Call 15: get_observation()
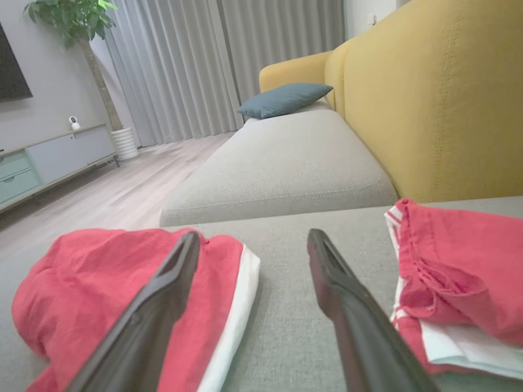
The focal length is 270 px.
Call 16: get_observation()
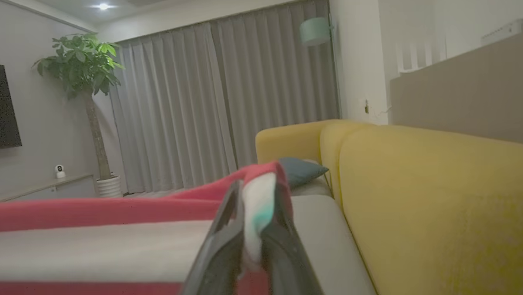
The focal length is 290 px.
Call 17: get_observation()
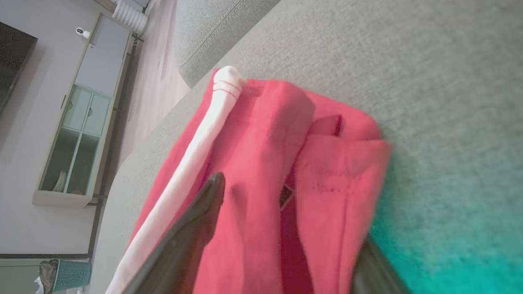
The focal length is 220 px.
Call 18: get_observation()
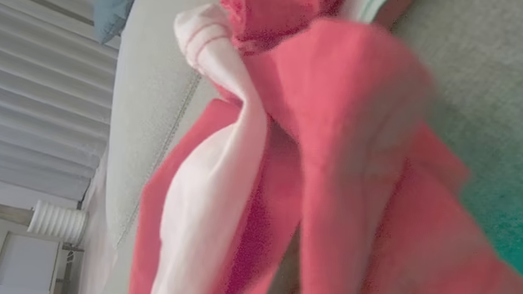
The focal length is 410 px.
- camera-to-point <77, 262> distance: 3.21 m
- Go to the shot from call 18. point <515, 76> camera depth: 0.09 m
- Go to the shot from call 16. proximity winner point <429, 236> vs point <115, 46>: Point <429, 236>
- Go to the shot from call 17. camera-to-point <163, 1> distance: 2.52 m
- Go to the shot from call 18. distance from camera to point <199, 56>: 0.13 m
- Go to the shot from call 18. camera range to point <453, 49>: 0.11 m
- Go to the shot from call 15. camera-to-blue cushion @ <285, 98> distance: 1.64 m
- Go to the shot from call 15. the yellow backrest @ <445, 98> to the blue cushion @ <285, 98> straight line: 1.29 m
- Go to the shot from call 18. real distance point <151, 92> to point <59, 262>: 2.81 m
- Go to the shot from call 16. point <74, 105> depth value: 3.26 m
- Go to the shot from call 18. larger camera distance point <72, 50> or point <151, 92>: Point <72, 50>
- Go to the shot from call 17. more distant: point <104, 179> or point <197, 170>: Point <104, 179>
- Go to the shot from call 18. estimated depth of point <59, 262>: 3.03 m
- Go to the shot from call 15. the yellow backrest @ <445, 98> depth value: 0.43 m
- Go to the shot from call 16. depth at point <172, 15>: 3.72 m
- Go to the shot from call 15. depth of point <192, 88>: 3.70 m
